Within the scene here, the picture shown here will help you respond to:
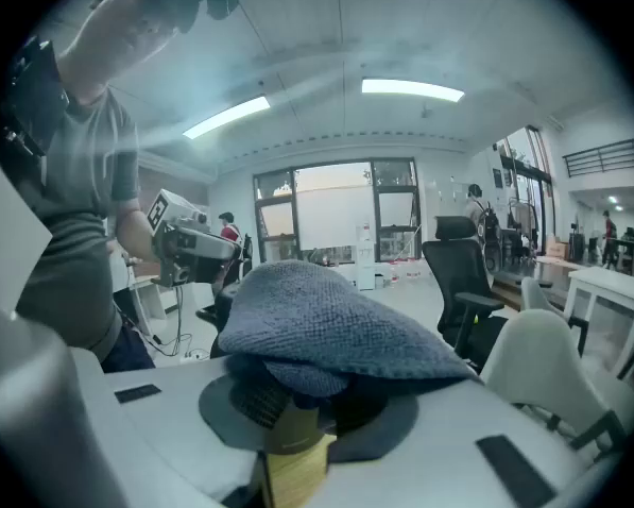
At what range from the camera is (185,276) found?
0.24 metres

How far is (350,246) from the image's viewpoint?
340.6 cm

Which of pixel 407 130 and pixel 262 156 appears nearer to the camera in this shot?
pixel 407 130

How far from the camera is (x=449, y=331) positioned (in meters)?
0.75

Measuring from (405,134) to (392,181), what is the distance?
0.99 metres

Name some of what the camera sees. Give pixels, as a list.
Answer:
- cloth (325,316)

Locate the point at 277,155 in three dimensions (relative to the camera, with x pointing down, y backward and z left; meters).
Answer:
(-2.070, -3.047, 0.811)

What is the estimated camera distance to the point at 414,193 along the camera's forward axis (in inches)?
119.83

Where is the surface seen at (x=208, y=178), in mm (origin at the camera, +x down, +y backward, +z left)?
(-1769, -3087, 2461)

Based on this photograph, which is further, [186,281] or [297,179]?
[297,179]

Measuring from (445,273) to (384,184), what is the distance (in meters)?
2.82

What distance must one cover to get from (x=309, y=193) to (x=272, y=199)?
0.84 metres

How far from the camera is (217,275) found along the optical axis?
0.26 metres

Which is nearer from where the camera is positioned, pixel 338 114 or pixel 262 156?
pixel 338 114

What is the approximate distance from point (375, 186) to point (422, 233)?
53.89 inches

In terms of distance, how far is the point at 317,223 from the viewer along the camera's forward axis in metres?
3.41

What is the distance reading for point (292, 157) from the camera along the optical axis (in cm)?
315.2

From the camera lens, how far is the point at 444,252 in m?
0.93
